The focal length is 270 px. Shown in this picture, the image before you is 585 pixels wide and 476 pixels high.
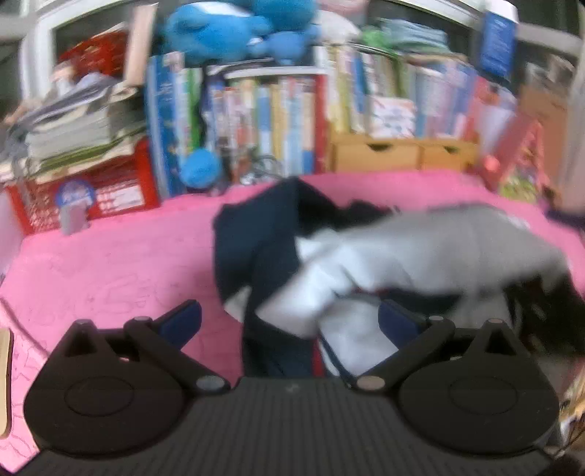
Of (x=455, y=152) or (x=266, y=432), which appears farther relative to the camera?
(x=455, y=152)

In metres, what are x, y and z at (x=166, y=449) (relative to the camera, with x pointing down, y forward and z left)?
(0.040, 0.036, 0.024)

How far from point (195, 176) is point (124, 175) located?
0.143 metres

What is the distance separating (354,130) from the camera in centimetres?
59.5

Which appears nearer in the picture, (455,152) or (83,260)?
(83,260)

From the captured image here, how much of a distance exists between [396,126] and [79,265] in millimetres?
687

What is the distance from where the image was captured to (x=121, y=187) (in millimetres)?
438

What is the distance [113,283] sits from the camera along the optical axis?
1.041 ft

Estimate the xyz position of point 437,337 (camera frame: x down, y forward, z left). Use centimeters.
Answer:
(3.4, 8.0, -5.0)

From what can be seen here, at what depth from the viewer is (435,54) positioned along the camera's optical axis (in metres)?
0.521

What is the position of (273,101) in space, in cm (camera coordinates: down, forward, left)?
(-27.3, 50.2, 3.8)

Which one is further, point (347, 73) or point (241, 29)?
point (347, 73)

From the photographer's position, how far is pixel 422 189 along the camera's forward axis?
55.1 cm

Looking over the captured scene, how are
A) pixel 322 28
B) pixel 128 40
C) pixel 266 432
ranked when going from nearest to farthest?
pixel 266 432 < pixel 128 40 < pixel 322 28

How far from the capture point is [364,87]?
1.803ft

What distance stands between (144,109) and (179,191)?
0.178 meters

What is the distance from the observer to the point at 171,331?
103 millimetres

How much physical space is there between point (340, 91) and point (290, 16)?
207 millimetres

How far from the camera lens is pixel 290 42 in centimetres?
43.4

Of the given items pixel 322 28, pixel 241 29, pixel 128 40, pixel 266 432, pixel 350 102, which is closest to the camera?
pixel 266 432

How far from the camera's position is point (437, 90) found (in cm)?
53.8

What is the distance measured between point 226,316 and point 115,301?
6.12 inches

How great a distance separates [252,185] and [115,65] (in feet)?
1.191
